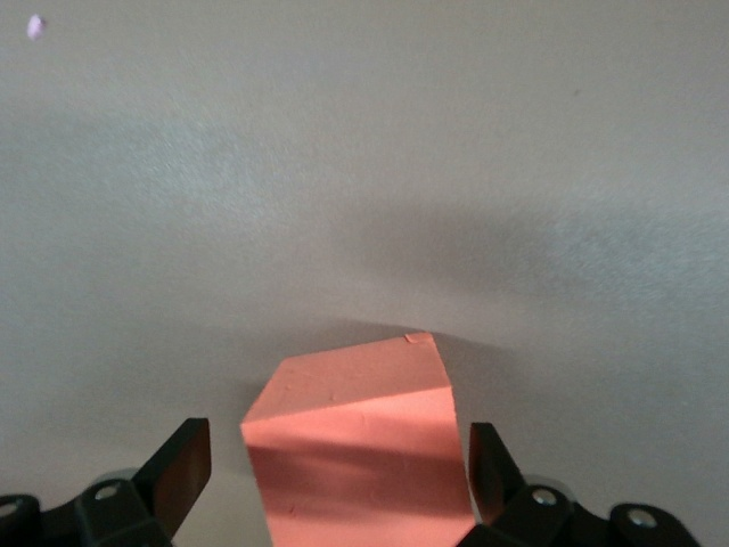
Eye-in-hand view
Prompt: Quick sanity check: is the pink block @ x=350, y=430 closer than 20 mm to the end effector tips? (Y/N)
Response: N

